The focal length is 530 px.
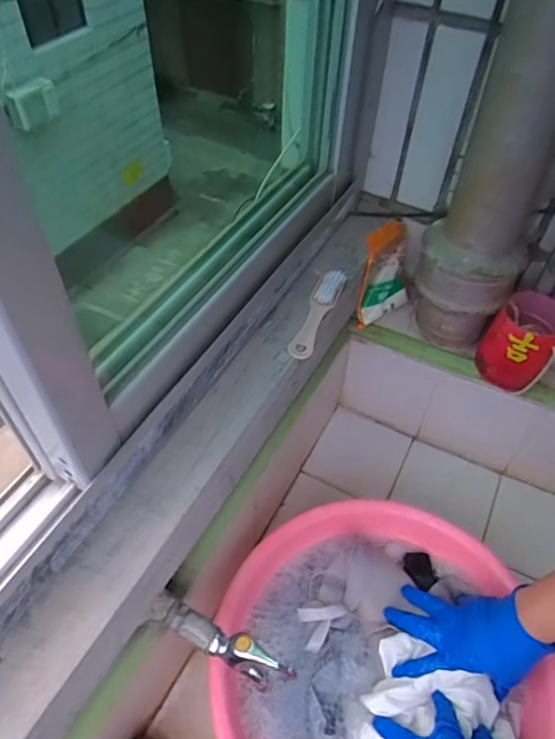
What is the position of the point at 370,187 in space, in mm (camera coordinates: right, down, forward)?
(150, -295, 861)

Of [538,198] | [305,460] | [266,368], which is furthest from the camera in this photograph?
[305,460]

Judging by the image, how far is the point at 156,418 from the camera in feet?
1.75

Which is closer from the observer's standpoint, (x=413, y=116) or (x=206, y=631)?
(x=206, y=631)

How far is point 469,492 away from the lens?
91.6cm

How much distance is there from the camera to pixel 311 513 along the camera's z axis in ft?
2.36

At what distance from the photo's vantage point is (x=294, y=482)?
0.91 m

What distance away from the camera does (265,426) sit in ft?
2.15

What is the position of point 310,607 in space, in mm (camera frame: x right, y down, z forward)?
(41, 295, 660)

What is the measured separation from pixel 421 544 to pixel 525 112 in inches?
21.35

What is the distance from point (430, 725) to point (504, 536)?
1.210 ft

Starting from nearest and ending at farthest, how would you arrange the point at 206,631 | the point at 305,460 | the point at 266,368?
the point at 206,631 → the point at 266,368 → the point at 305,460

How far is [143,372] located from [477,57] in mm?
570

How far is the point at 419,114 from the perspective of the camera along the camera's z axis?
75.9cm

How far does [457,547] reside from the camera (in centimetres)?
70.0

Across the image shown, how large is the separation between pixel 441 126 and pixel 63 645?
2.580 ft

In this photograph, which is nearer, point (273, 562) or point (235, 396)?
point (235, 396)

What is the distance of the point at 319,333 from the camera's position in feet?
2.36

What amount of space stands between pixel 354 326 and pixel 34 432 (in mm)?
550

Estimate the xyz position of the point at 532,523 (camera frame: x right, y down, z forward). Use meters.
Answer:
(0.416, 0.252, 0.871)

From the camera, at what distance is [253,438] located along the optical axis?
0.63 m

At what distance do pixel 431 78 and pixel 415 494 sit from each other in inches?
25.36

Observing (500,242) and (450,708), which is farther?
(500,242)
